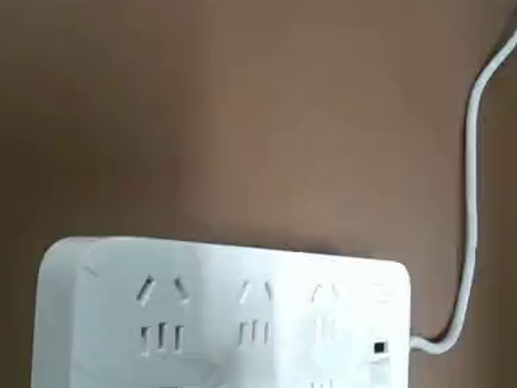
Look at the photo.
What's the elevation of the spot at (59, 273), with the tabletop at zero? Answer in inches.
0.8 in
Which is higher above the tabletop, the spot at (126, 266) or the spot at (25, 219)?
the spot at (126, 266)
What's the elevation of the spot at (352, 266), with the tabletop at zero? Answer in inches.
1.2 in
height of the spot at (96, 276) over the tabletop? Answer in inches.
1.2 in
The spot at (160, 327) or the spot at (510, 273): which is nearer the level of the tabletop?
the spot at (510, 273)
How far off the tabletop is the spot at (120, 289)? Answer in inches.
1.2 in
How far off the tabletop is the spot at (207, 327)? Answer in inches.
1.2 in
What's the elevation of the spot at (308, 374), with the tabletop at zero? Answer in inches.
1.2 in
